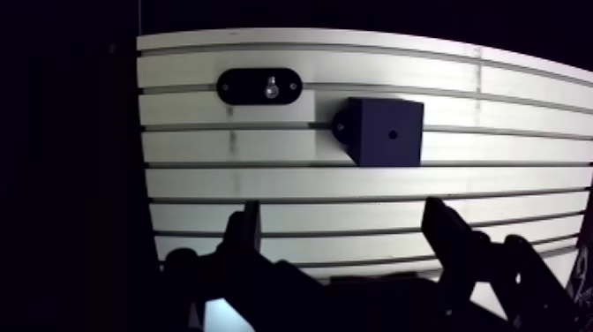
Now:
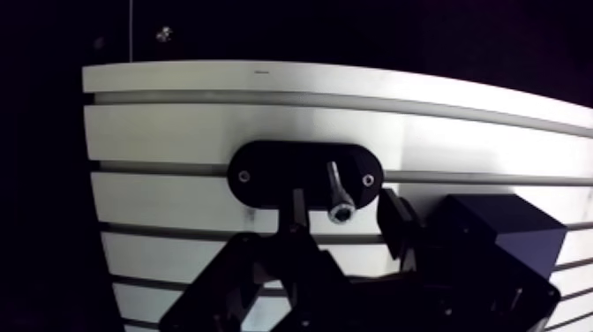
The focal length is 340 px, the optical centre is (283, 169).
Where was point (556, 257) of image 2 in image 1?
[423, 125]
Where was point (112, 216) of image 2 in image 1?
[149, 119]
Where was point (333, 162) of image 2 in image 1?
[272, 76]
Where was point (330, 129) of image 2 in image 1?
[272, 61]
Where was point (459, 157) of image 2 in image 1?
[353, 74]
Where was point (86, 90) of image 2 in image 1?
[138, 49]
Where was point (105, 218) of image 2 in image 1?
[144, 122]
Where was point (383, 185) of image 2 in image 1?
[303, 90]
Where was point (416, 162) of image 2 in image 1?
[324, 77]
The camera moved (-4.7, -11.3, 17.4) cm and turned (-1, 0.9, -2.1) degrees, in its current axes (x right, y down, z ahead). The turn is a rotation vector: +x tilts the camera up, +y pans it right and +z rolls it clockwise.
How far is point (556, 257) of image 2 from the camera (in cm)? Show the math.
In image 1: (423, 125)
Lens distortion: too large to triangulate
Depth ≈ 18.1 cm
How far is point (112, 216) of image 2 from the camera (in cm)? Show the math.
In image 1: (149, 119)
Lens distortion: too large to triangulate
Depth ≈ 23.7 cm
